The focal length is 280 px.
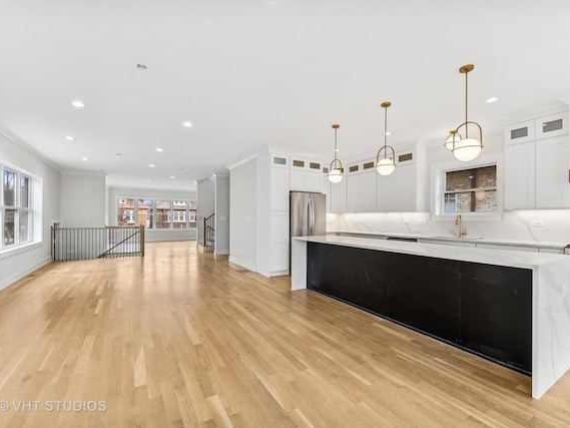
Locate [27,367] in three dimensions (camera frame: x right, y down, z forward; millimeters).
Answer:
(-2143, 1275, 2311)

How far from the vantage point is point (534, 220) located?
421 cm

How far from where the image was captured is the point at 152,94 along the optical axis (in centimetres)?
340

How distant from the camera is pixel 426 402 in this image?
1871 millimetres

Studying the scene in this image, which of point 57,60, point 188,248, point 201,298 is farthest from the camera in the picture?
point 188,248

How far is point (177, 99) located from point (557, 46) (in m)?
3.90

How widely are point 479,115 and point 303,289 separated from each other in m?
3.79

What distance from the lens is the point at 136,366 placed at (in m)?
2.32

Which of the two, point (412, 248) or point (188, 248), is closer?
point (412, 248)

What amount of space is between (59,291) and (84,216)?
5.56m

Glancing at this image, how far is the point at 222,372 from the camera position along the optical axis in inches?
88.4

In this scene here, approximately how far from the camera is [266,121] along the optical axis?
14.3 ft

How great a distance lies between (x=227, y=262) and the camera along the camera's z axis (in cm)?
786

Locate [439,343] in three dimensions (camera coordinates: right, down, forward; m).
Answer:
(1.53, 1.28, 2.77)

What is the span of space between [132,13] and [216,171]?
7176 millimetres

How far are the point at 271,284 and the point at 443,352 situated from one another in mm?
3172

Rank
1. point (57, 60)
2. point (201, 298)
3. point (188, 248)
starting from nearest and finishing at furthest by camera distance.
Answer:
point (57, 60) → point (201, 298) → point (188, 248)

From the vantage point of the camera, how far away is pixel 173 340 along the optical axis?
2830mm

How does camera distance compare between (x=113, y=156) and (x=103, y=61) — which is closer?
(x=103, y=61)

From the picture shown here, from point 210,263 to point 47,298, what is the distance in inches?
148

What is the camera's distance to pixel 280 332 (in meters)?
3.03

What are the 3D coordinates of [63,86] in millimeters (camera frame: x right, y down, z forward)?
(-2538, -1459, 3183)

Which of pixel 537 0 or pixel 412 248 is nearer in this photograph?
pixel 537 0
